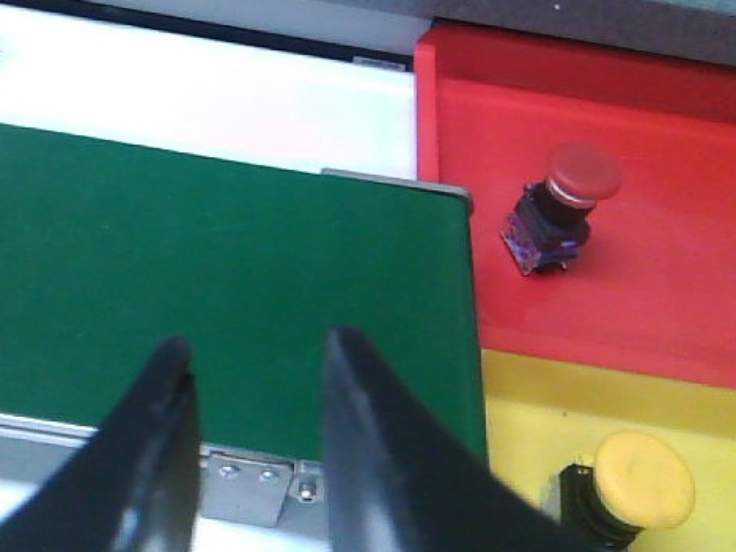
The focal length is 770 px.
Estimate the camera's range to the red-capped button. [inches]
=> 15.3
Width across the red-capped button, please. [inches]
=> 1.4
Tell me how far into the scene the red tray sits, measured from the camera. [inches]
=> 17.0
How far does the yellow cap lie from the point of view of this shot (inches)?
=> 11.4
